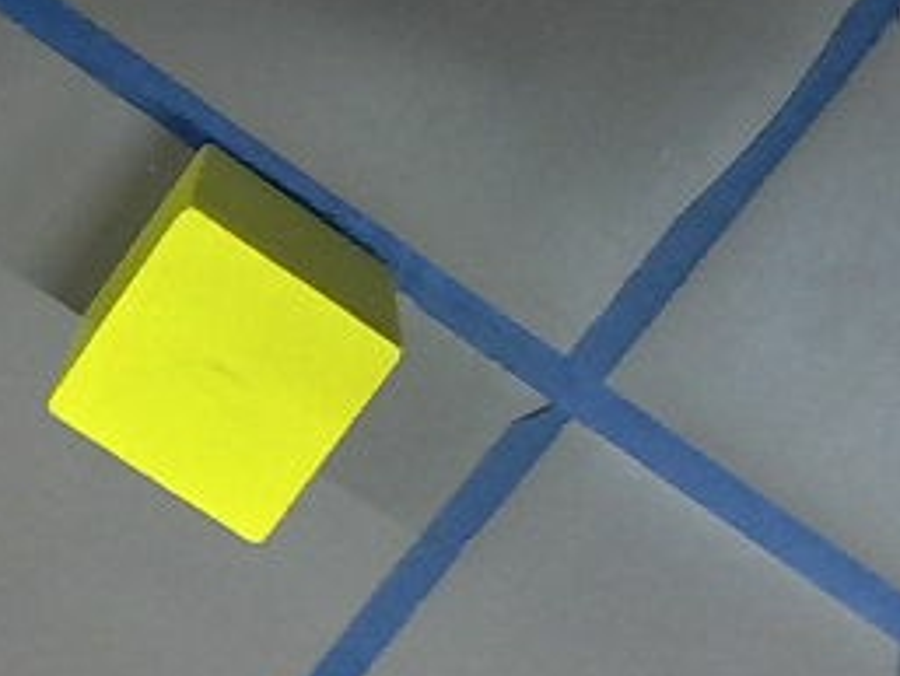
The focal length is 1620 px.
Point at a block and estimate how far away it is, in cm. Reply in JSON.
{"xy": [239, 338], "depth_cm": 30.2}
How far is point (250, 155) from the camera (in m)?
0.348
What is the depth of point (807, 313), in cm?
35.0
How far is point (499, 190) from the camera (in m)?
0.348
